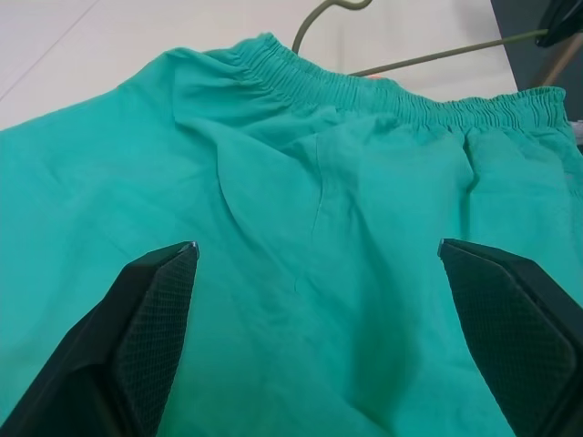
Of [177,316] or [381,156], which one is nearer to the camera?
[177,316]

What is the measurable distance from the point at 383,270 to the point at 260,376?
0.063 m

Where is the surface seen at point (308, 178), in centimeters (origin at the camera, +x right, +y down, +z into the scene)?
(0.8, -2.1, 18.2)

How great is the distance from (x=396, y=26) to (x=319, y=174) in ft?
0.701

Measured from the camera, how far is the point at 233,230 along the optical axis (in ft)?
0.556

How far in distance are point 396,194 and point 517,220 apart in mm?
59

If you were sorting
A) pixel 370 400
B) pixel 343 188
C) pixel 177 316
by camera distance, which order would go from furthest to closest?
1. pixel 343 188
2. pixel 370 400
3. pixel 177 316

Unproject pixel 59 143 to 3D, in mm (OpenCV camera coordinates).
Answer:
(-131, -43, 200)

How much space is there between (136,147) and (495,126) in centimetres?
20.5

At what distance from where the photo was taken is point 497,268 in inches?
3.02

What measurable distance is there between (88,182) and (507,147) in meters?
0.223

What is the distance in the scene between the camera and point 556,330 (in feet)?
0.200

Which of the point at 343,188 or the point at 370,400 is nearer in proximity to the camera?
the point at 370,400

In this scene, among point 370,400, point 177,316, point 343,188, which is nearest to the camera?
point 177,316

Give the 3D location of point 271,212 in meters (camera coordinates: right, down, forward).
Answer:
(-0.009, -0.003, 0.171)

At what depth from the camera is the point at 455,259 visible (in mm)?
96

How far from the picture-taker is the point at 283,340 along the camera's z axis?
13.7 centimetres

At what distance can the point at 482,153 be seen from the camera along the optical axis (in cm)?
19.1

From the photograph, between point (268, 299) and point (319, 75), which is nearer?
point (268, 299)

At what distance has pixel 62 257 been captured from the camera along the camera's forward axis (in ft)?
0.540

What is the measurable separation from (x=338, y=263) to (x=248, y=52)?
0.144m

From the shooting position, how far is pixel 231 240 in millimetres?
167

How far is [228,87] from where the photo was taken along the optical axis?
21.6 centimetres
